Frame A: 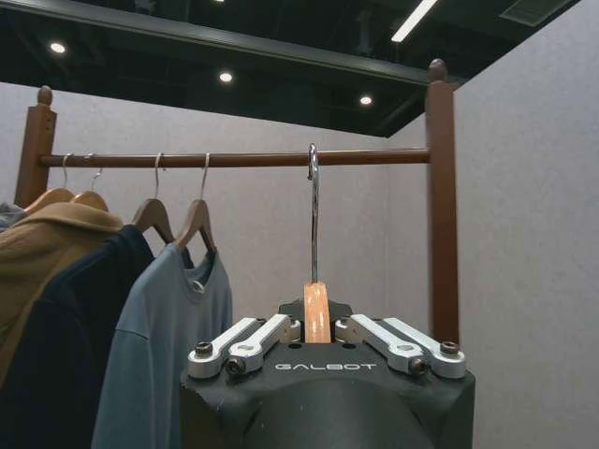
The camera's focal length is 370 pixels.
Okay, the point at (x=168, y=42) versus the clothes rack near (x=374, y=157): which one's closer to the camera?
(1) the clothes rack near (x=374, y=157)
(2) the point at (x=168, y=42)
(1)
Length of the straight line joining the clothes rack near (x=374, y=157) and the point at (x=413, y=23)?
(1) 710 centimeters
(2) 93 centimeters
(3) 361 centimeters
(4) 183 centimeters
(3)
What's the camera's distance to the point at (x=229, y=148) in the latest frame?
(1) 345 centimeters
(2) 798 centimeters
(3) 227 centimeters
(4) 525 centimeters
(3)
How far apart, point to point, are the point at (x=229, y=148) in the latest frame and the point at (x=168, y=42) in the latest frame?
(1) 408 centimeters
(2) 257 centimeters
(2)
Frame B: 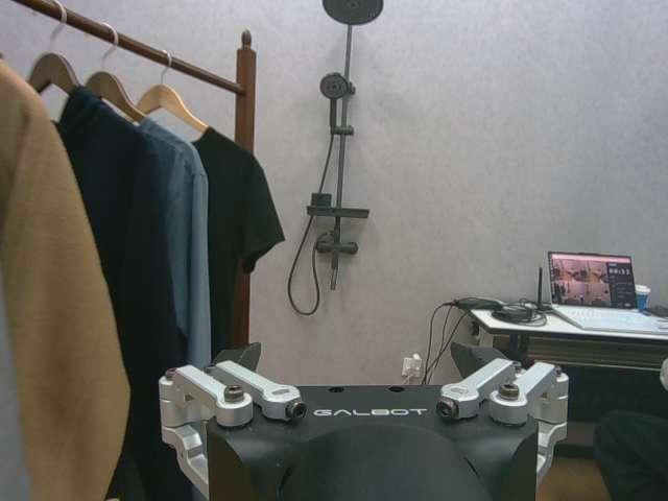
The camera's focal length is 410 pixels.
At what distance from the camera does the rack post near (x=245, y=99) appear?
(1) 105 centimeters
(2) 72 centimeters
(1)
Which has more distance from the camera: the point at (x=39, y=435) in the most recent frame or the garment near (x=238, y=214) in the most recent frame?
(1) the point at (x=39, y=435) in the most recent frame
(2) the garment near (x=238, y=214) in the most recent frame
(2)
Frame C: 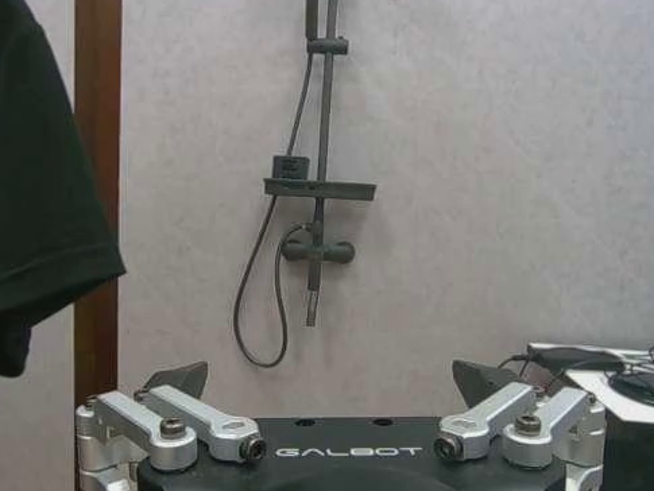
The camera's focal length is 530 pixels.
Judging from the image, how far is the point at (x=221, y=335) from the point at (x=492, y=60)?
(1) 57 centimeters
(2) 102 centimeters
(2)
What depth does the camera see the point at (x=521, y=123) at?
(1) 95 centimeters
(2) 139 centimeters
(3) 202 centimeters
(2)
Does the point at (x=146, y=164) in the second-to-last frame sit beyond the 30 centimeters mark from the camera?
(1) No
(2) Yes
(2)
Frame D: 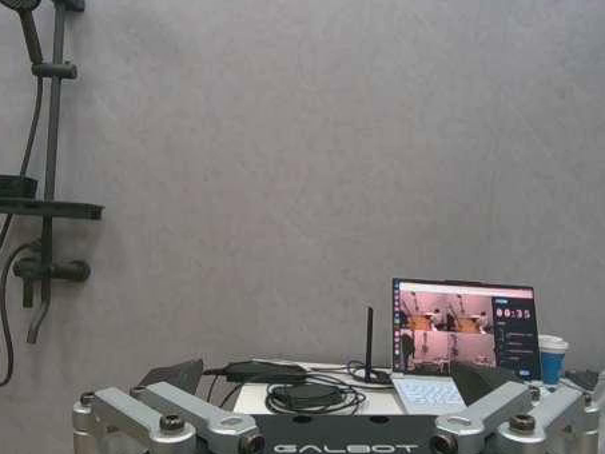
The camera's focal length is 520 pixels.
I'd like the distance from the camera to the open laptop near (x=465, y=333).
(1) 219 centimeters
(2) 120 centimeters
(2)
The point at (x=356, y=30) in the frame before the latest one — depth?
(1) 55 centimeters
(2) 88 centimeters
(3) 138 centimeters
(3)
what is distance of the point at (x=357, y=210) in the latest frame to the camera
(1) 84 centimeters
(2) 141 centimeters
(2)
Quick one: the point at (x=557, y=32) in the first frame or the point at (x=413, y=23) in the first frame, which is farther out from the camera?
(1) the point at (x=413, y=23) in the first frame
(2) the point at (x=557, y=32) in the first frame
(1)
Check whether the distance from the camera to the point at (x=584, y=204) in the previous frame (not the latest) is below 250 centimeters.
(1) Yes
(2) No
(1)
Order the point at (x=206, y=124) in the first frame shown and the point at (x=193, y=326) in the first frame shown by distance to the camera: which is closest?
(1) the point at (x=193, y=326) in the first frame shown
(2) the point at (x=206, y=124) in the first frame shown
(1)
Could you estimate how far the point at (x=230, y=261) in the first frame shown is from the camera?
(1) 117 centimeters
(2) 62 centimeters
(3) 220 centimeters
(3)
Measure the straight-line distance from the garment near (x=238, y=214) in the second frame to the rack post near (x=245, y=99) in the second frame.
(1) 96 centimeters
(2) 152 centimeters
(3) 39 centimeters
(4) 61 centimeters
(3)
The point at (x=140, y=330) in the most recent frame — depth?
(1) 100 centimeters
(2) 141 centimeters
(2)
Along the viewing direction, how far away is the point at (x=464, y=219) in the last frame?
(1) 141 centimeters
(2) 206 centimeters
(1)
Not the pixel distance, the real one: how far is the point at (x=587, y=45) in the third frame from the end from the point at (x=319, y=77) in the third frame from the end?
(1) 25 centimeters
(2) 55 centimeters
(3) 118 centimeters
(3)
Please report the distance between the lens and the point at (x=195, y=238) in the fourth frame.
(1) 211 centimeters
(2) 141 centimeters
(2)
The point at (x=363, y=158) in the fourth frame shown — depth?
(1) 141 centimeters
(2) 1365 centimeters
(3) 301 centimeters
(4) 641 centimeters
(1)
